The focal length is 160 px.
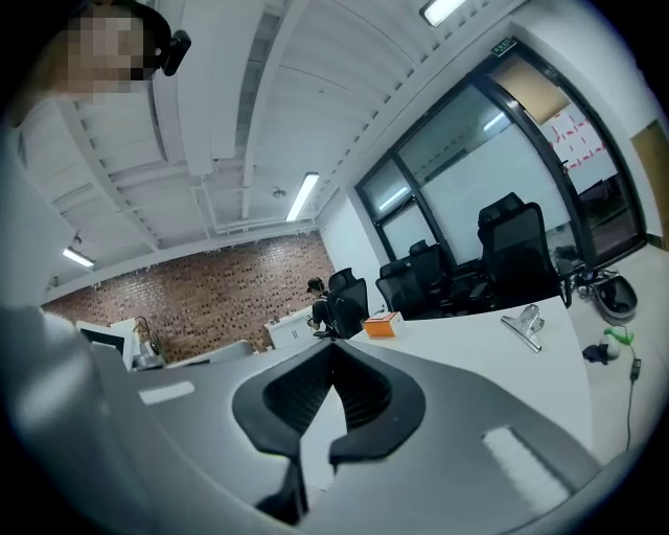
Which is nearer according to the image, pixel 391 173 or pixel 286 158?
pixel 286 158

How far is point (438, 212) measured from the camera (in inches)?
73.52

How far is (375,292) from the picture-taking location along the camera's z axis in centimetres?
270.3

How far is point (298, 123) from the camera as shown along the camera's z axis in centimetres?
147.7

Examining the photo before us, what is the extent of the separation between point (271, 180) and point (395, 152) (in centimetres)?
198.1

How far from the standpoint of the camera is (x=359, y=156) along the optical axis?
214.1 cm

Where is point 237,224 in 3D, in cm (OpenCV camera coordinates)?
(-167.7, -63.3, 241.0)

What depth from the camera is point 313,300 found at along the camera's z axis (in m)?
3.148

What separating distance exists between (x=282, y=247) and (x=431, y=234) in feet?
8.982

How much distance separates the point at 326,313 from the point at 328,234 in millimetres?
2285

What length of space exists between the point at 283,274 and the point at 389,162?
277.2 centimetres

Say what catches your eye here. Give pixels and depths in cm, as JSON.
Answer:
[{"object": "orange book", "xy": [382, 325], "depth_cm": 58.9}]

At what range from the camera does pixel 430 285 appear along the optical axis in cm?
156.3

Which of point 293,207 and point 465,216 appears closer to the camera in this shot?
point 465,216

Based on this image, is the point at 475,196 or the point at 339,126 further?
the point at 339,126

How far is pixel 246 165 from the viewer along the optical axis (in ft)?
5.033

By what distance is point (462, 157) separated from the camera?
1396 mm

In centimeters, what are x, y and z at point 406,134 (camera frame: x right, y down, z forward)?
(101.9, -183.7, 180.0)
